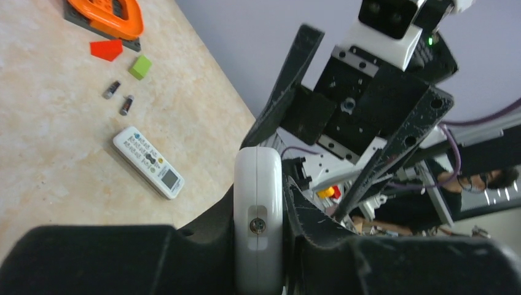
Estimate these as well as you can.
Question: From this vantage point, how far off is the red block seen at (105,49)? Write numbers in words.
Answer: seventeen inches

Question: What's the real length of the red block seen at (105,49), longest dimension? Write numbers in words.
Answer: two inches

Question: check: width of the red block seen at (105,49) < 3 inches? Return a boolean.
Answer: true

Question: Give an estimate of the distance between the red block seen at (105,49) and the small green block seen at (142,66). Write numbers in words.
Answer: three inches

